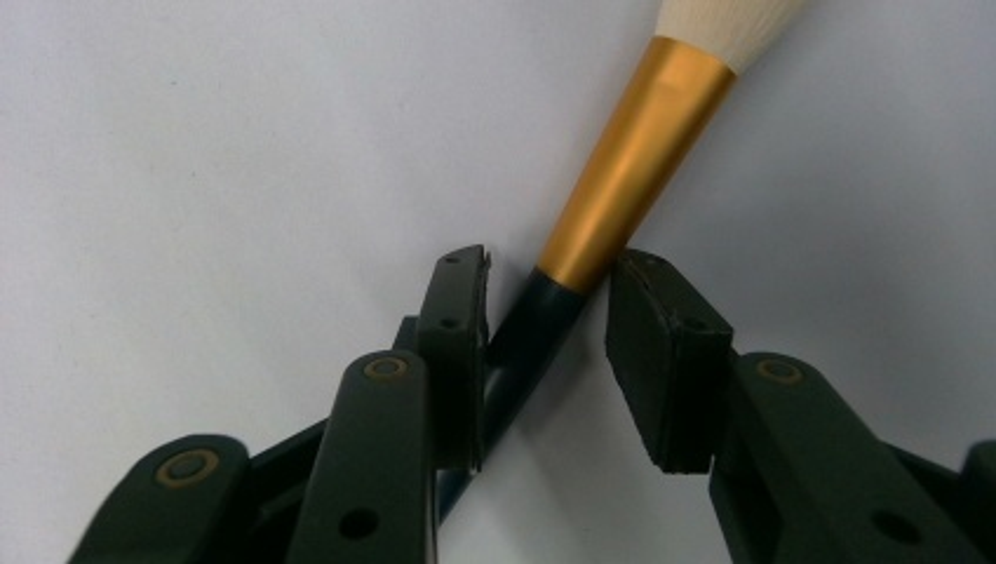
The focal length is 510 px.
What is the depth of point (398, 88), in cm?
10.2
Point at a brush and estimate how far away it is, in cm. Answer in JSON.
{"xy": [715, 36], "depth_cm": 8.1}
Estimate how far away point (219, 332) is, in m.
0.122
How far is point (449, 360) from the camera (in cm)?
7.2
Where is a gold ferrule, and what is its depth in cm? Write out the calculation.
Pixel: (682, 78)
Edge pixels: (550, 275), (699, 52)
Apparent size = sqrt((699 - 550)^2 + (275 - 52)^2) = 268 px
Real size ≈ 4.5 cm
Depth = focal length * real size / apparent size = 510 * 4.5 / 268 = 8.6 cm
